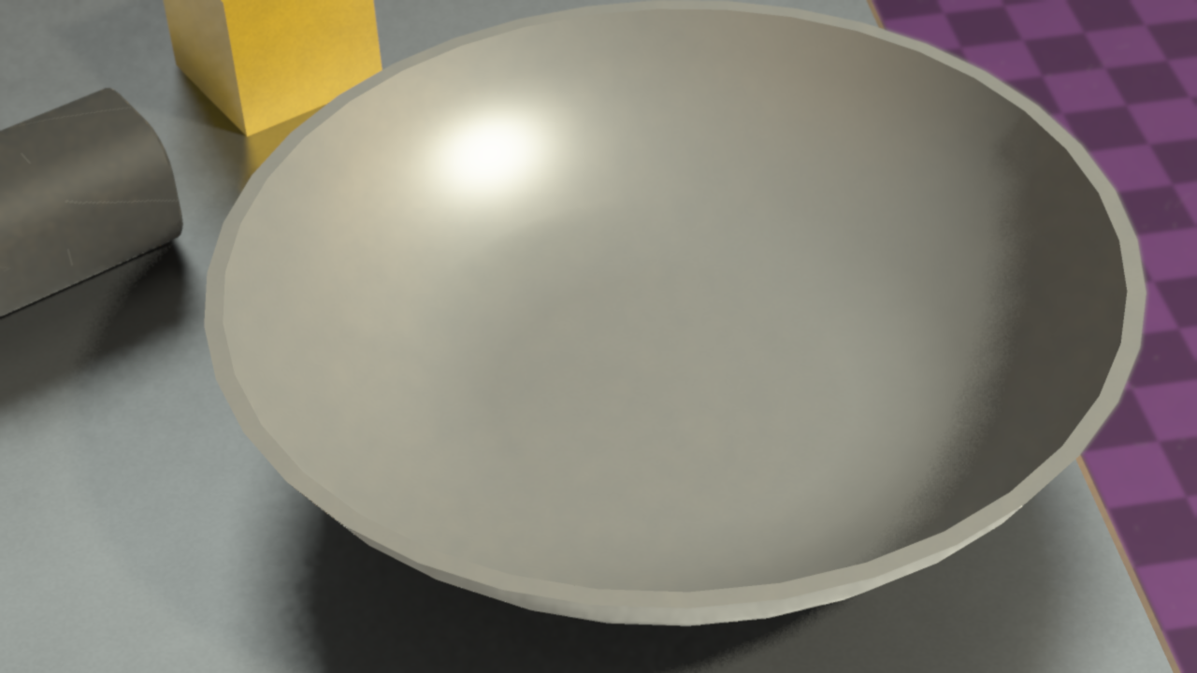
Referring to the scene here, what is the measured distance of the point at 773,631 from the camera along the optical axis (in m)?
0.346

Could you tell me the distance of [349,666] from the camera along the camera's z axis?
0.344 metres

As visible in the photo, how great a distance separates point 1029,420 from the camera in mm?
354

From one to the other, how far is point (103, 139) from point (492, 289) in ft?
0.252

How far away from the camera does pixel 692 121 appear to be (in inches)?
16.48

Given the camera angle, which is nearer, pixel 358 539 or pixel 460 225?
pixel 358 539

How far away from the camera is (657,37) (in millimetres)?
418

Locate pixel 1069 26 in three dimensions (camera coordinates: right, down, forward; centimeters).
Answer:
(40.4, -26.6, 189.3)

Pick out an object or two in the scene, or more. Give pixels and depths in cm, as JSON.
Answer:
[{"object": "bowl", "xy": [674, 308], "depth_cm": 39.9}]

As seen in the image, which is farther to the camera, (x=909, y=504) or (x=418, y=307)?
(x=418, y=307)

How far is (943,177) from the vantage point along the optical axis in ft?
1.311

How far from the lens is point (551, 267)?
40.9 cm

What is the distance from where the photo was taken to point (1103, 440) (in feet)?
4.979

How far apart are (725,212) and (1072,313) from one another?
76 millimetres

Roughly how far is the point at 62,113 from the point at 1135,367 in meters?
1.257

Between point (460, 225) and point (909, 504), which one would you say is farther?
point (460, 225)

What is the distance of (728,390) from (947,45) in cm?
154.4

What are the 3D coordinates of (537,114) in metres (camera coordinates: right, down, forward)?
(-0.012, -0.042, 0.416)
